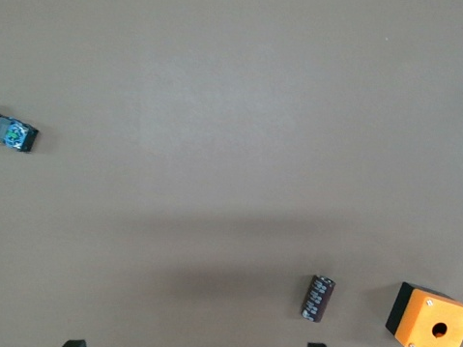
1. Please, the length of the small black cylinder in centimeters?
6.7 centimetres.
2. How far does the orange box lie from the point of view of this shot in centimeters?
It's 49.4 centimetres away.
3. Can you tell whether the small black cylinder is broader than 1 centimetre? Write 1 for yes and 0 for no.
1
